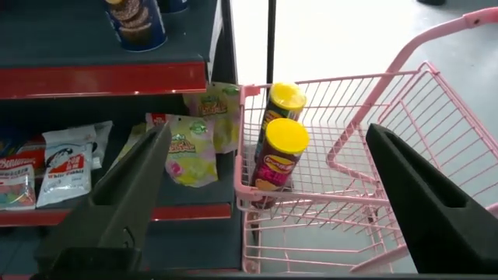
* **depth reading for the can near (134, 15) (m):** 0.314
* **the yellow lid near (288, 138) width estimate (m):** 0.068
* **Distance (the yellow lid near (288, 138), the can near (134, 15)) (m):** 0.265
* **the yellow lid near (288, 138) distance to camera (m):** 0.392
